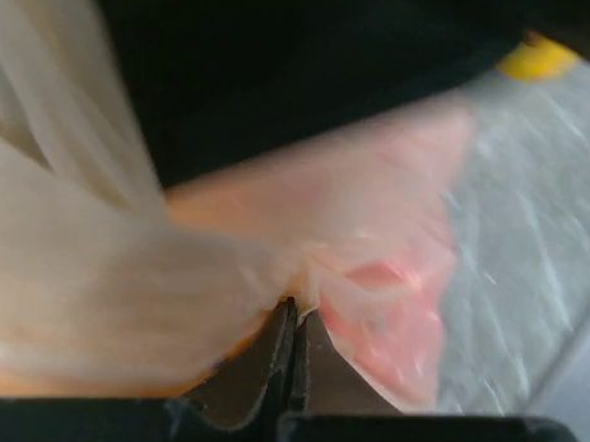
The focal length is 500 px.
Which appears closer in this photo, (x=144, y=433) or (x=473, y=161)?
(x=144, y=433)

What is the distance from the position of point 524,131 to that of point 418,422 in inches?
12.06

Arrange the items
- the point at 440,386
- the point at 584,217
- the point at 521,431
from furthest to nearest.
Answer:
the point at 584,217
the point at 440,386
the point at 521,431

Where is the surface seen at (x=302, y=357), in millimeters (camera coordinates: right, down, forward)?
(2, 28, 102)

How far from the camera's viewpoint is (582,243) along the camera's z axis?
1.034ft

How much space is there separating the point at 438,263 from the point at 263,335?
180 mm

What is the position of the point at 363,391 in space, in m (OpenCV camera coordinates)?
(0.012, 0.029, 0.082)

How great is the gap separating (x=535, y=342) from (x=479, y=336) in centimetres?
4.5

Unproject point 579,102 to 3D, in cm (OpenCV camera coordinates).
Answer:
(18.2, -7.6, 31.5)

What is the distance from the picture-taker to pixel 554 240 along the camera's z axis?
12.11 inches

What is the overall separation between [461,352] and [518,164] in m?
0.12

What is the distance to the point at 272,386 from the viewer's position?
0.282ft

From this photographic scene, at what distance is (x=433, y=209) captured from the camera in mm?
271

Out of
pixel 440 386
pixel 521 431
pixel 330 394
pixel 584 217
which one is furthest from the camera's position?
pixel 584 217

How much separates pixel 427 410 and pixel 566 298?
12.2 cm

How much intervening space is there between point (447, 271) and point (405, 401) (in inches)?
3.01

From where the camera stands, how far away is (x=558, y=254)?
308mm

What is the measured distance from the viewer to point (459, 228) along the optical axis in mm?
284

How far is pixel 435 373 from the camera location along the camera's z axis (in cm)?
27.5

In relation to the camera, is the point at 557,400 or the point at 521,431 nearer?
the point at 521,431

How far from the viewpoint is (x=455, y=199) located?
0.932 ft

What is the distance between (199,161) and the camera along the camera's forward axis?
0.218 ft
